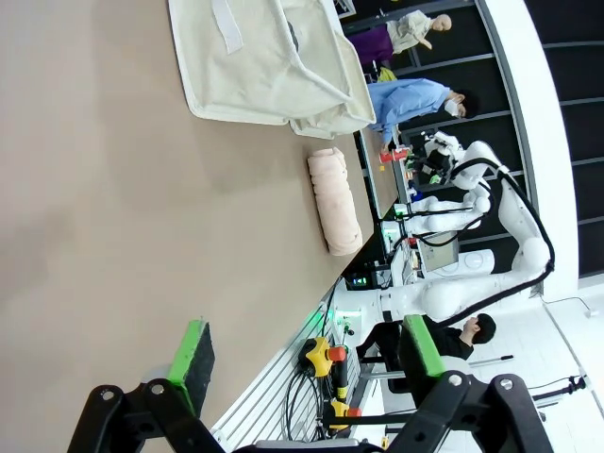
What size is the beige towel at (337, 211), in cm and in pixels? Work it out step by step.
Physical span ≈ 21.3 cm
Edges: (323, 149), (347, 254)
Span in the image = √((347 - 323)² + (254 - 149)²) = 108 px
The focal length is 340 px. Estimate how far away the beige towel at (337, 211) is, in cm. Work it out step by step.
Distance from the camera = focal length · physical span / span in the image = 340 · 21.3 / 108 = 67.1 cm
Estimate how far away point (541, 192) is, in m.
3.301
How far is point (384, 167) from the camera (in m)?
2.696
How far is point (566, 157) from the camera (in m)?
3.081
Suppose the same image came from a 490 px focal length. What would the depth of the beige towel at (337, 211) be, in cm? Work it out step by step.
Distance from the camera = focal length · physical span / span in the image = 490 · 21.3 / 108 = 96.6 cm
